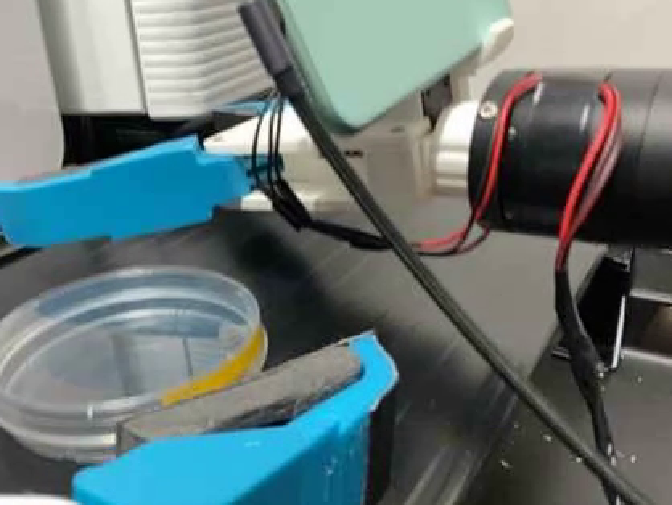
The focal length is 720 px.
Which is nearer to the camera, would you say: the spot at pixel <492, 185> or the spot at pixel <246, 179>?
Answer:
Going with the spot at pixel <492, 185>.
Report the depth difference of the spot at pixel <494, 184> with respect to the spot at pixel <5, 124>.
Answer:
Approximately -14.8 cm.
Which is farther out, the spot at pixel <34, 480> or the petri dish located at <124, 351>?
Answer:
The petri dish located at <124, 351> sits farther back.
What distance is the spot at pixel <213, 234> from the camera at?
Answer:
36.6 cm, roughly.
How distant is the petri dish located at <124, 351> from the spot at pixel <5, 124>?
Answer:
~20.0 cm
